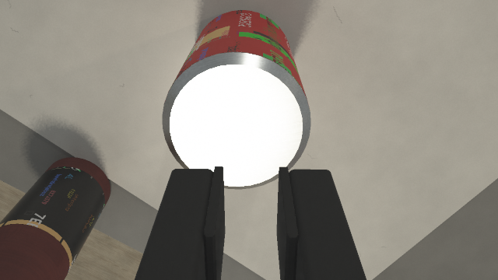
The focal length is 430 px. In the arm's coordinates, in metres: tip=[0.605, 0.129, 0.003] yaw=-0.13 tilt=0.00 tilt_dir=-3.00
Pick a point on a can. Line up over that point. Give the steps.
Can: pixel (238, 101)
Spot straight below the gripper: (251, 94)
Error right in the image: about -0.006 m
Error up in the image: about -0.004 m
Image right, in the arm's axes = (cos(yaw), sin(yaw)) = (cos(-0.13), sin(-0.13)) = (0.992, -0.130)
Image up, in the arm's axes = (-sin(yaw), cos(yaw)) = (0.130, 0.992)
Move = error right * image right + error up * image up = -0.006 * (0.992, -0.130) + (-0.004) * (0.130, 0.992) = (-0.006, -0.003) m
Goal = tip + move = (0.605, 0.129) + (-0.006, -0.003) = (0.599, 0.126) m
Length of the move = sqrt((-0.006)^2 + (-0.003)^2) = 0.007 m
Lined up to begin with (within 0.02 m)? 0.007 < 0.02, so yes
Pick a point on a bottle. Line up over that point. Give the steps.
Bottle: pixel (52, 221)
Spot straight below the gripper: (251, 94)
Error right in the image: about -0.123 m
Error up in the image: about -0.100 m
Image right, in the arm's axes = (cos(yaw), sin(yaw)) = (cos(-0.13), sin(-0.13)) = (0.992, -0.130)
Image up, in the arm's axes = (-sin(yaw), cos(yaw)) = (0.130, 0.992)
Move = error right * image right + error up * image up = -0.123 * (0.992, -0.130) + (-0.100) * (0.130, 0.992) = (-0.135, -0.083) m
Goal = tip + move = (0.605, 0.129) + (-0.135, -0.083) = (0.470, 0.046) m
Length of the move = sqrt((-0.135)^2 + (-0.083)^2) = 0.158 m
Lined up to begin with (within 0.02 m)? 0.158 >= 0.02, so no
